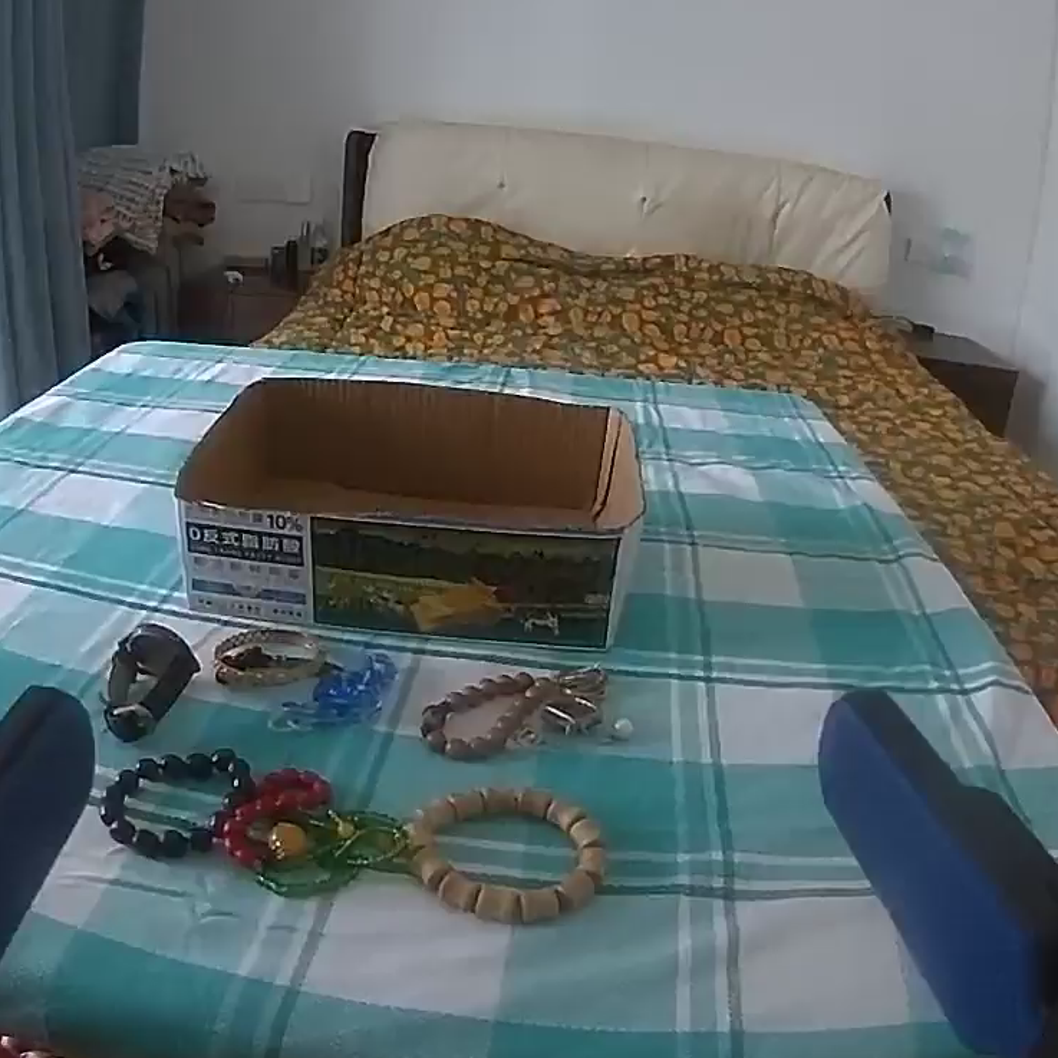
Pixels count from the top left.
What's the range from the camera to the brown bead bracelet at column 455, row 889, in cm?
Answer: approx. 33.7 centimetres
